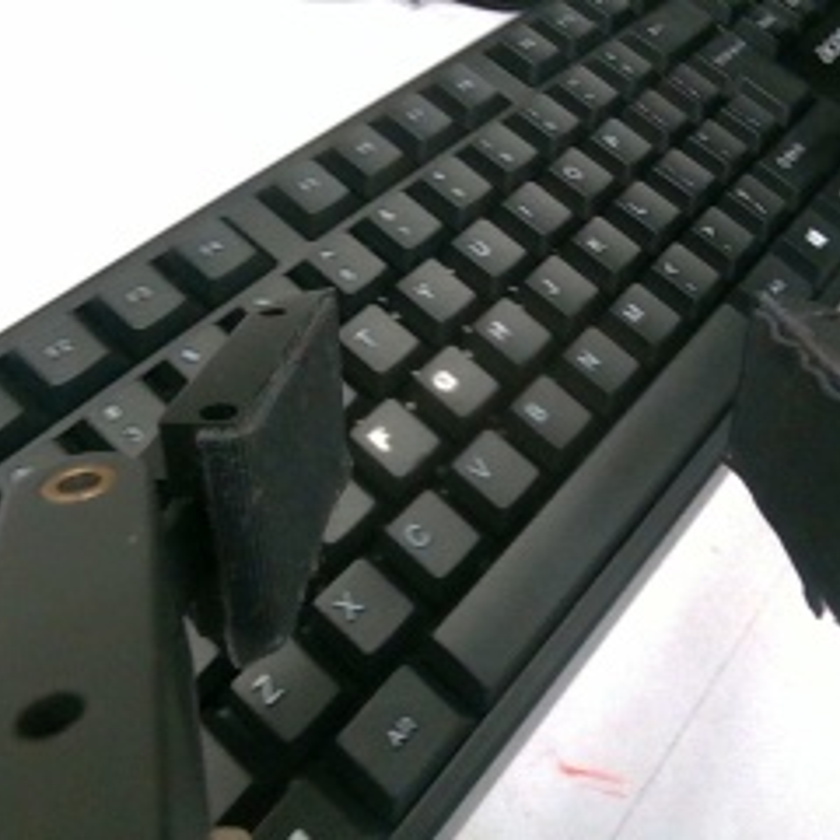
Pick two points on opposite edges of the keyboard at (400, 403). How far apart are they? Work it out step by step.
Actual size ≈ 13.1 cm
Endpoints: (260, 176), (565, 670)
Size in pixels = √((565 - 260)² + (670 - 176)²) = 581 px
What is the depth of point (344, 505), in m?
0.145
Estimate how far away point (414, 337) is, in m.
0.164
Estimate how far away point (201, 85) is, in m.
0.221
